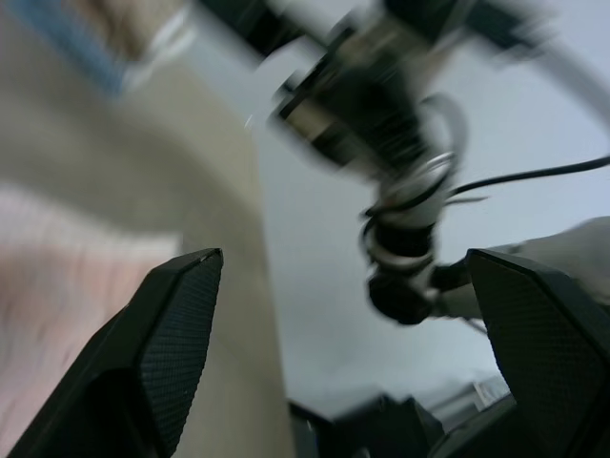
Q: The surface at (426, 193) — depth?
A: 282 mm
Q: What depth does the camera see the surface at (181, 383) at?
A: 73 mm
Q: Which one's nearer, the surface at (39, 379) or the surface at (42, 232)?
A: the surface at (39, 379)
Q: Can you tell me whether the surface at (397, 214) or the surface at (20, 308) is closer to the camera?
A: the surface at (20, 308)
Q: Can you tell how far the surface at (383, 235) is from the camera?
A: 338 mm
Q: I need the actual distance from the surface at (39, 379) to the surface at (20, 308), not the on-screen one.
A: 33 mm
